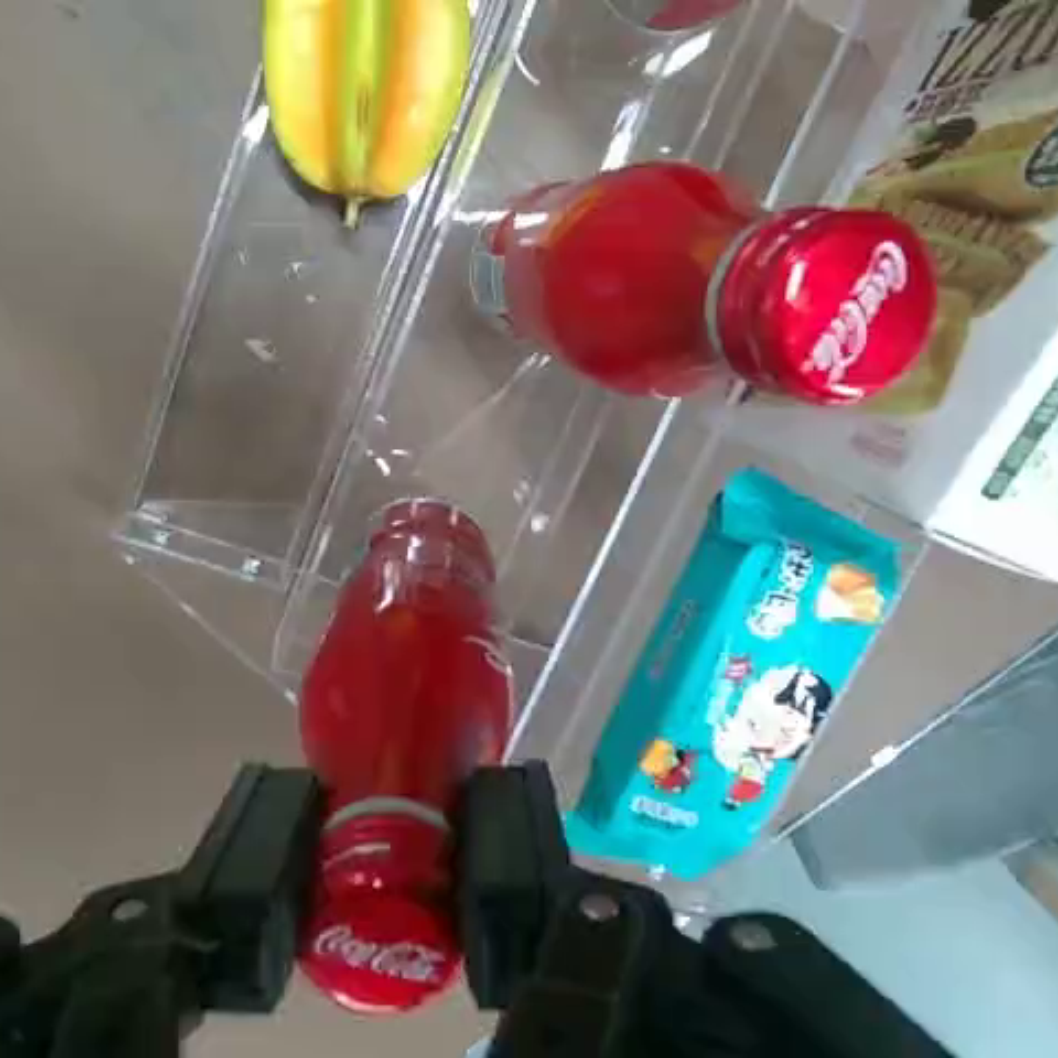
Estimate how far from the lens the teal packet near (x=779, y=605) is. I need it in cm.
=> 22.1 centimeters
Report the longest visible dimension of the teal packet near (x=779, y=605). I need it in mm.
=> 113 millimeters
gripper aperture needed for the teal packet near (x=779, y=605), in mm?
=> 51 millimeters
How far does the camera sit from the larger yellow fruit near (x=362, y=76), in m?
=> 0.275 meters
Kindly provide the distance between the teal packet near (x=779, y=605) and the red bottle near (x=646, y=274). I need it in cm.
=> 10.1 centimeters
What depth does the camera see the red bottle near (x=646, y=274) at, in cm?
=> 16.3 centimeters
